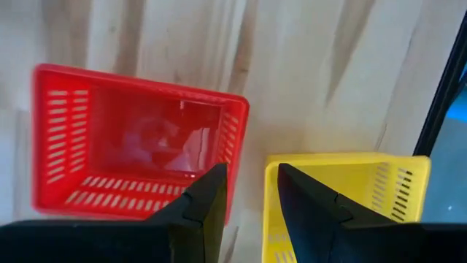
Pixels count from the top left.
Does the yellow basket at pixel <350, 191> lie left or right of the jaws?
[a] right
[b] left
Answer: [a]
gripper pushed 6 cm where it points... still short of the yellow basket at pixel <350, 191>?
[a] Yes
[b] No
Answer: [a]
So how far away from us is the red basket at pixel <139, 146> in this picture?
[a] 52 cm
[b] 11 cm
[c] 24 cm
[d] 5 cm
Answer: [c]
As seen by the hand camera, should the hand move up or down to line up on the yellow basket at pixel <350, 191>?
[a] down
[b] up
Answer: [a]
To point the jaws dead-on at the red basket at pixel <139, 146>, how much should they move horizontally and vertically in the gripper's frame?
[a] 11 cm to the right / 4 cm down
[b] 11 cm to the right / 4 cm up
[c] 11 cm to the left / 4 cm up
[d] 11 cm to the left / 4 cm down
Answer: [d]
